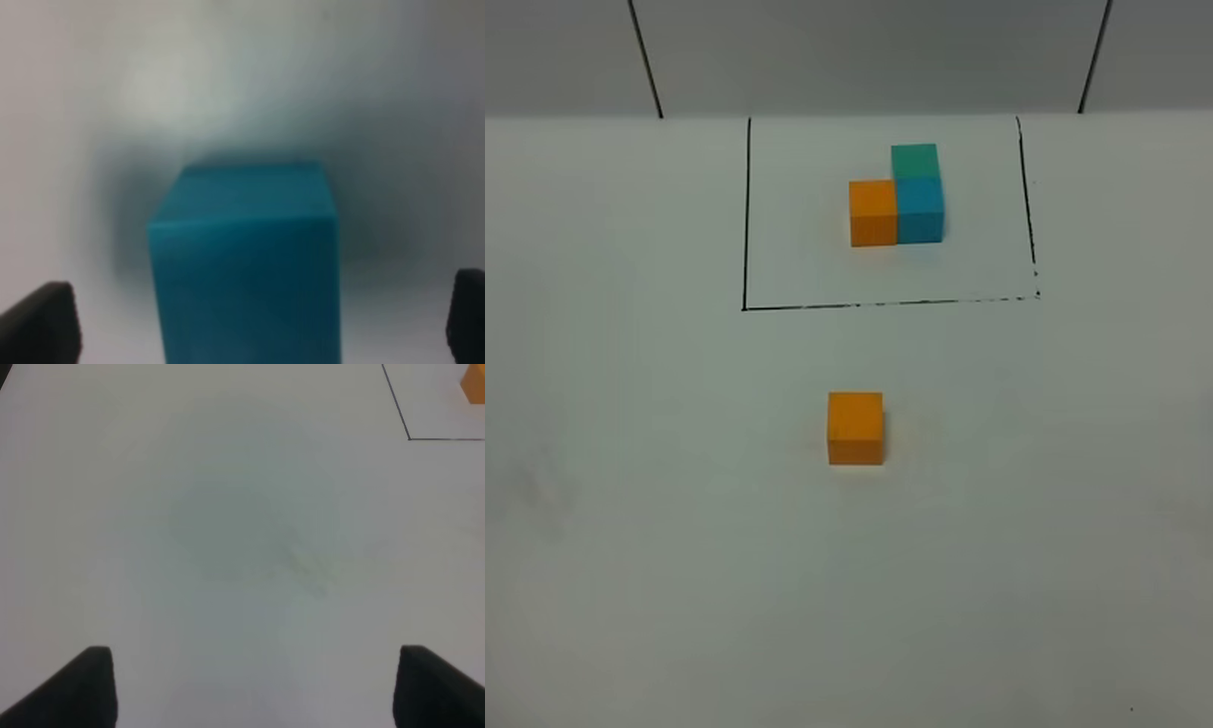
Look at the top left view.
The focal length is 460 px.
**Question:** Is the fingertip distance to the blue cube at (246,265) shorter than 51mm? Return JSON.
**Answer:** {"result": true}

